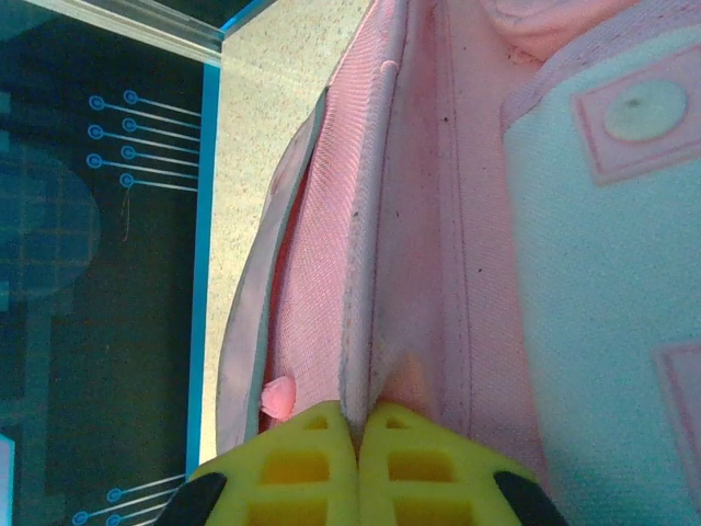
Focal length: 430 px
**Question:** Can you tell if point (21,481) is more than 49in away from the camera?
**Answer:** nope

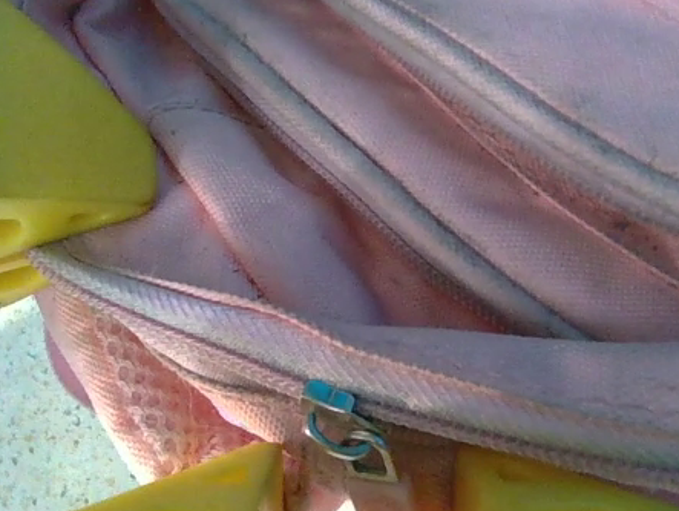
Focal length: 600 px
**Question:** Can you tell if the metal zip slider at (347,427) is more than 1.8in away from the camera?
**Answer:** yep

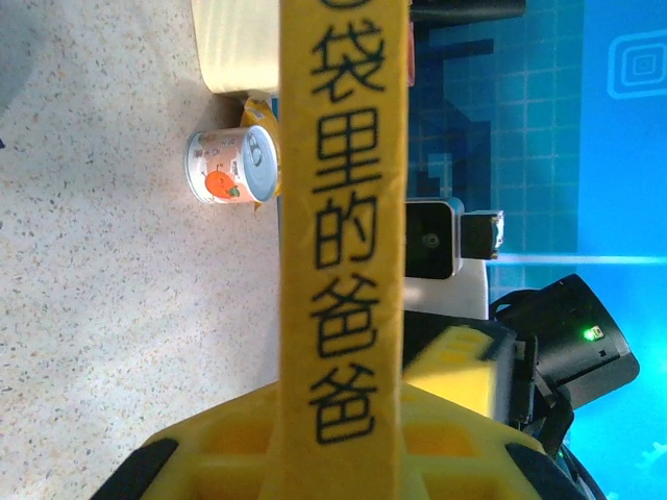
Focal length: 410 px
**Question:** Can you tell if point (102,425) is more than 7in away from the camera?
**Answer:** yep

